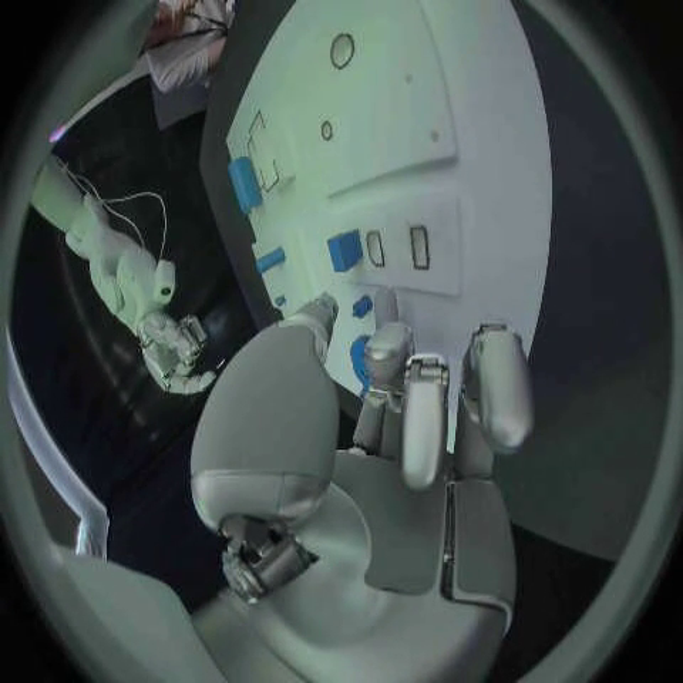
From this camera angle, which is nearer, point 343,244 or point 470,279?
point 470,279

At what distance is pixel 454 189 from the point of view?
3.36 inches

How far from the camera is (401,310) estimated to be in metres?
0.158

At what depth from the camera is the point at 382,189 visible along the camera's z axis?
0.116 metres

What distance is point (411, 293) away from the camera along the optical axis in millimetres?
142

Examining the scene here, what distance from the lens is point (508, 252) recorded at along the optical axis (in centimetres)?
7.9

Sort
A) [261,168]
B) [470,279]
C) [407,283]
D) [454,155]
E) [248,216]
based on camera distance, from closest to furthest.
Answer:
1. [454,155]
2. [470,279]
3. [407,283]
4. [261,168]
5. [248,216]

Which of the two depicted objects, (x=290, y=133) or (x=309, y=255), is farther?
(x=309, y=255)

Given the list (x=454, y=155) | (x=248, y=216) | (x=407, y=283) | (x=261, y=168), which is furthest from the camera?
(x=248, y=216)

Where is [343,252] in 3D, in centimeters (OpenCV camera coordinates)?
(0.0, -5.2, 13.5)

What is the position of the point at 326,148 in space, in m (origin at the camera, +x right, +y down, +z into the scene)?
(-0.014, -0.122, 0.123)

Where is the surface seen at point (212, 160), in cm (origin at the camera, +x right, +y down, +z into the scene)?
(-32.0, -35.5, 32.3)

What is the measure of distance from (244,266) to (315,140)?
0.408 m

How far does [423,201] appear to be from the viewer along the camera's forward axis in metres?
0.099

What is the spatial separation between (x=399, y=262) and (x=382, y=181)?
4.8cm

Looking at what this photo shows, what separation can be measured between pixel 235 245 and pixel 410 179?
1.599ft

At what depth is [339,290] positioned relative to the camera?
0.208 m

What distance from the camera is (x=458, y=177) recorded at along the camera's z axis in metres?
0.080

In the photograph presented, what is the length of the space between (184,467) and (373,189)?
1196 mm

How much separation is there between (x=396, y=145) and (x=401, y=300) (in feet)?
0.306

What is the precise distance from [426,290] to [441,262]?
0.021m

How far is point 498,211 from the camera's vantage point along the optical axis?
0.242 ft

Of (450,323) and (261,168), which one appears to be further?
(261,168)
